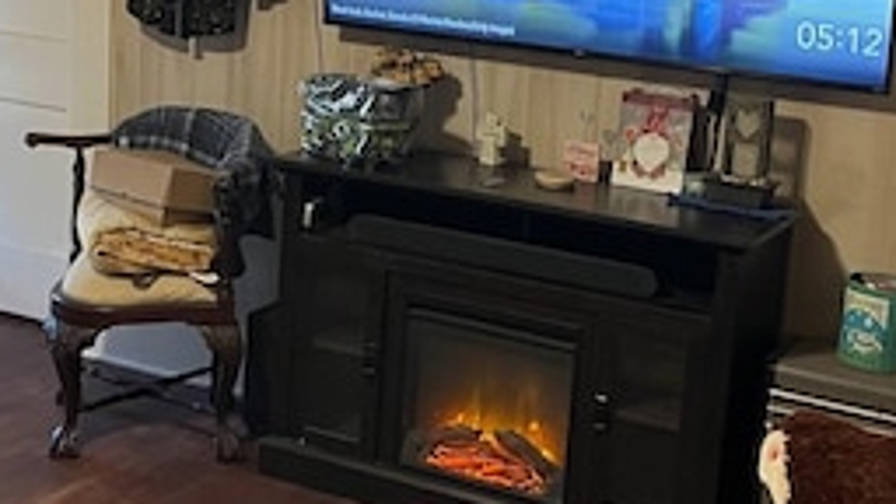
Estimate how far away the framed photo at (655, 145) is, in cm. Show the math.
Endpoints: (663, 88), (645, 191)
Actual size ≈ 23.6 cm
Apparent size = √((663 - 645)² + (191 - 88)²) = 105 px
Focal length ≈ 1680 px
Depth = focal length · actual size / apparent size = 1680 · 23.6 / 105 = 377.6 cm
